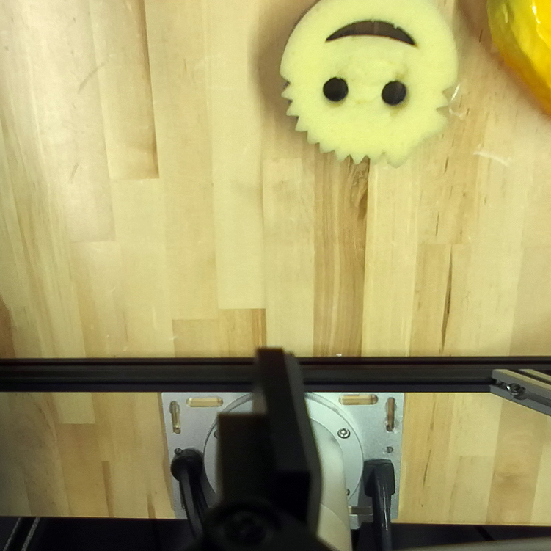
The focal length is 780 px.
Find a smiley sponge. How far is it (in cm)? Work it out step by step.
Location: (369, 49)
Endpoints: (284, 50), (444, 91)
Apparent size = sqrt((444 - 284)^2 + (91 - 50)^2) = 165 px
True size ≈ 9.6 cm
Distance from the camera = focal length * true size / apparent size = 780 * 9.6 / 165 = 45.4 cm
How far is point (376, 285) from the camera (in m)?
0.557
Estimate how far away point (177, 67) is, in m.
0.502
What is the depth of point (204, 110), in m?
0.512
